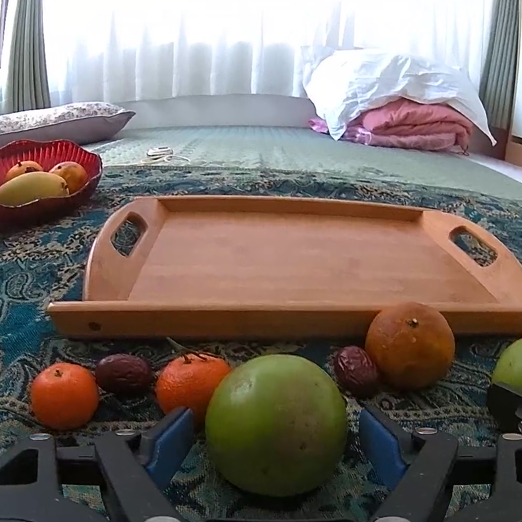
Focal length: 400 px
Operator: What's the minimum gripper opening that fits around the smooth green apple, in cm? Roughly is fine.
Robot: 5
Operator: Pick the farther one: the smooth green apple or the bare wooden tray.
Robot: bare wooden tray
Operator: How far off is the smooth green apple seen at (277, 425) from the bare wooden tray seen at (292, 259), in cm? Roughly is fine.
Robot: 23
